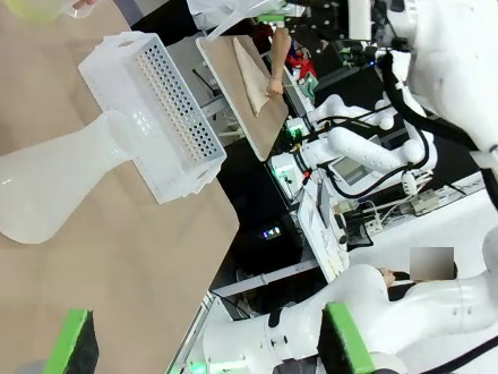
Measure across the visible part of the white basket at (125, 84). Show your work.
Real size ≈ 29.5 cm
Edge pixels: (108, 36), (200, 191)
Size in the image = √((200 − 108)² + (191 − 36)²) = 180 px
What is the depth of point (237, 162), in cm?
208.0
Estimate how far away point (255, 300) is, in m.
2.736
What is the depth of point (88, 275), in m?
0.480
